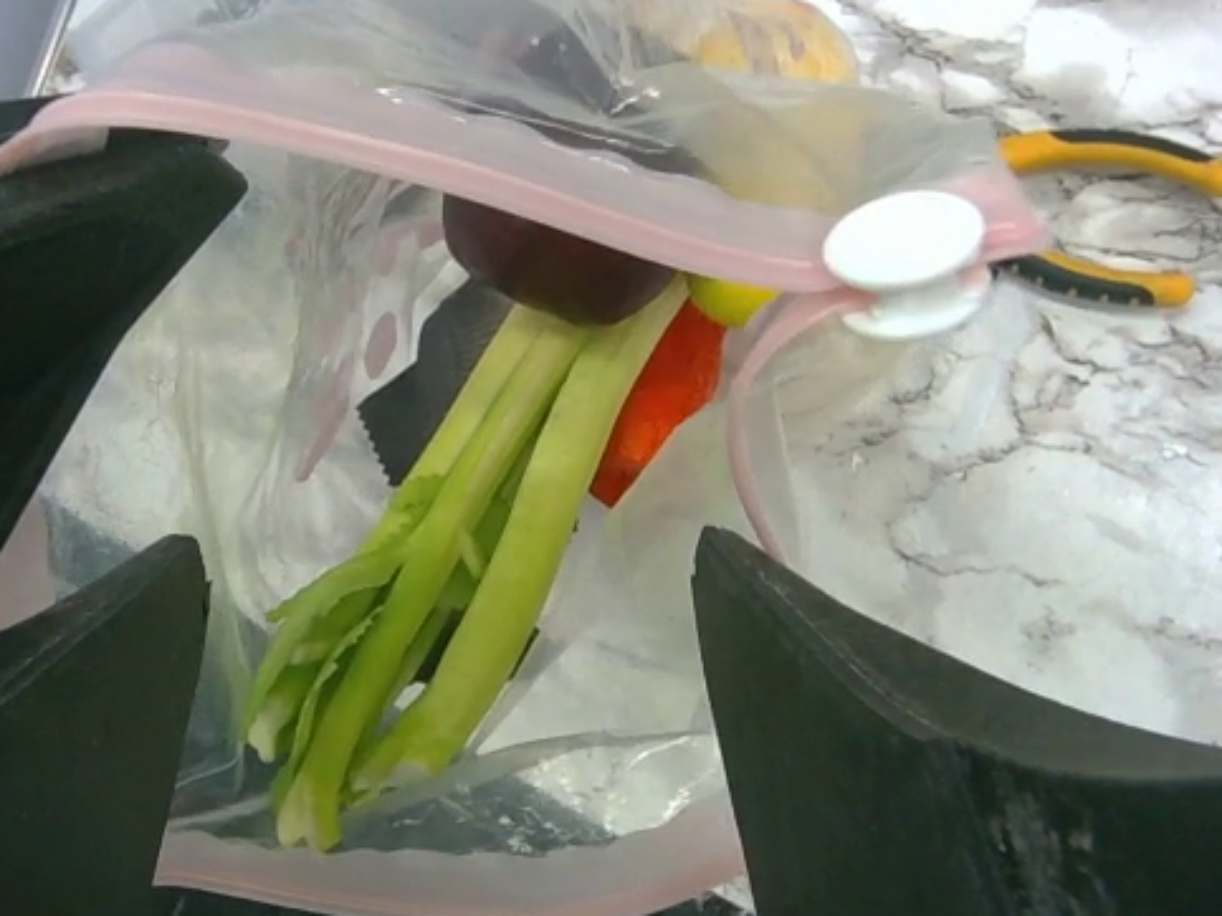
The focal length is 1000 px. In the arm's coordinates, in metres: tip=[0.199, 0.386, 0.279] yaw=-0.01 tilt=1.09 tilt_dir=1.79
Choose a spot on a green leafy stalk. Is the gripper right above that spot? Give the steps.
Green leafy stalk: at (438, 724)
Where the gripper would land: (745, 577)
Error right in the picture ~ -0.036 m
Error up in the picture ~ -0.034 m
Picture right, in the arm's axes = (cos(yaw), sin(yaw)) = (cos(-0.01), sin(-0.01)) = (1.000, -0.010)
Picture up, in the arm's axes = (-sin(yaw), cos(yaw)) = (0.010, 1.000)
Move = error right * picture right + error up * picture up = -0.036 * (1.000, -0.010) + (-0.034) * (0.010, 1.000) = (-0.036, -0.034) m
Target = tip + move = (0.199, 0.386) + (-0.036, -0.034) = (0.163, 0.352) m
Distance to move = sqrt((-0.036)**2 + (-0.034)**2) = 0.050 m
Lined up (within 0.02 m)? 0.050 >= 0.02, so no
